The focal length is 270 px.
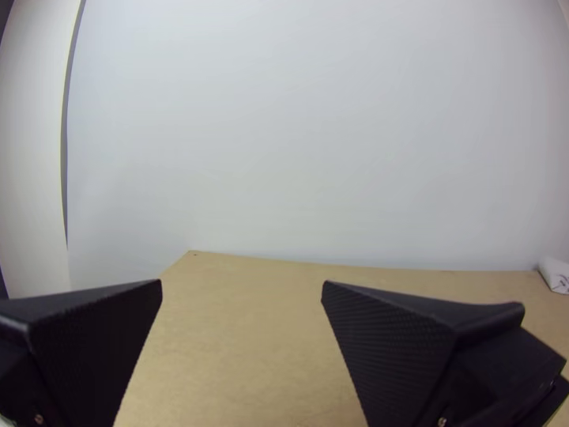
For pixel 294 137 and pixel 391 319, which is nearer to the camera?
pixel 391 319

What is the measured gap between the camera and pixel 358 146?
535 millimetres

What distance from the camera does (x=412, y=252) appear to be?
0.58 metres

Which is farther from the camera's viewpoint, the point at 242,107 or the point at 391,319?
the point at 242,107

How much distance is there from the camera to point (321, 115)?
1.716 feet

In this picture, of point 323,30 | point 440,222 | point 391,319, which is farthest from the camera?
point 440,222

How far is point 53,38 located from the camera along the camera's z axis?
458 millimetres

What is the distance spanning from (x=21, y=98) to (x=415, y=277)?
1.21 m

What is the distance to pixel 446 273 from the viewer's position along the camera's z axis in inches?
21.17

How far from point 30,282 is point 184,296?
79.5 cm

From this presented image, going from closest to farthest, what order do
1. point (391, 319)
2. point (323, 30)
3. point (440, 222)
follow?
point (391, 319) < point (323, 30) < point (440, 222)

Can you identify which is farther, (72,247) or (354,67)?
(72,247)

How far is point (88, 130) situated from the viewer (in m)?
0.53

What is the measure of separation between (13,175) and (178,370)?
0.90 m

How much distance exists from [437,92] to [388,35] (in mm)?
166

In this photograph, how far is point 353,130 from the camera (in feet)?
1.73

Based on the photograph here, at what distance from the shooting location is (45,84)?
1.621 feet

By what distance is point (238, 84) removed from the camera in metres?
0.51

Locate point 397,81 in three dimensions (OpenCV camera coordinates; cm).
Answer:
(25.3, -27.8, 50.2)

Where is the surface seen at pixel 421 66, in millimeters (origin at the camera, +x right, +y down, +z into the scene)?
(321, -324, 492)

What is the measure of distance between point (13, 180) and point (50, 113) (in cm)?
30.3

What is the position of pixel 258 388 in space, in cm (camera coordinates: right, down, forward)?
(-1.9, 16.8, 22.2)

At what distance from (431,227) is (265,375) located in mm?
502
